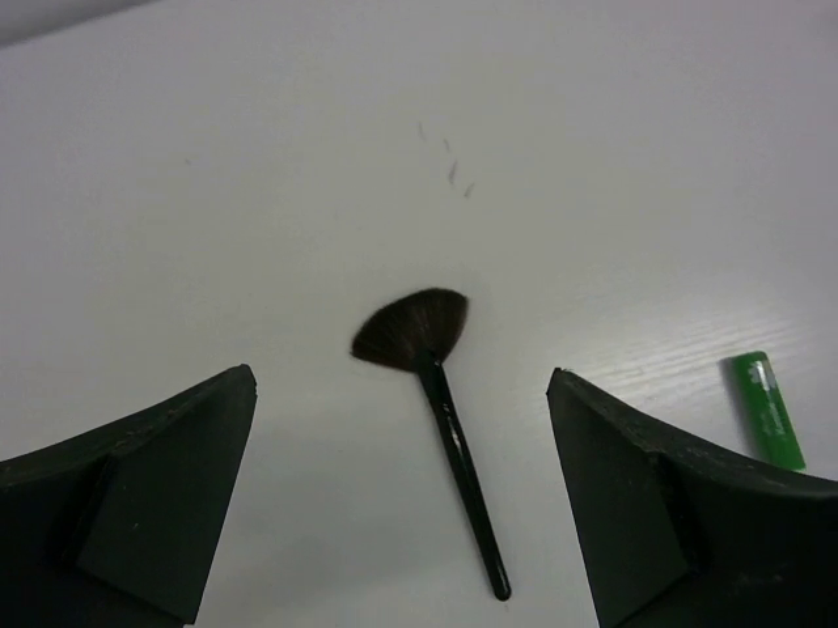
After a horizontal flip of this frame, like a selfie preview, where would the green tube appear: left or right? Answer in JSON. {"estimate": "left"}
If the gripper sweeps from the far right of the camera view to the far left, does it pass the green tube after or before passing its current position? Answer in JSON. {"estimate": "before"}
